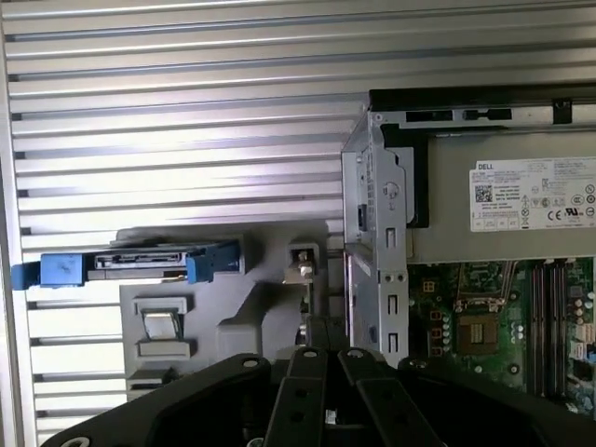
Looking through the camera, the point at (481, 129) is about 21.4cm away.
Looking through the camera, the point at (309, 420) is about 8.1cm away.
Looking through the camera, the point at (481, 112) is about 20.8cm away.
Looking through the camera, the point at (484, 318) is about 36.5cm away.
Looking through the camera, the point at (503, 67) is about 36.8cm away.
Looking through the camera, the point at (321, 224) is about 37.8cm away.
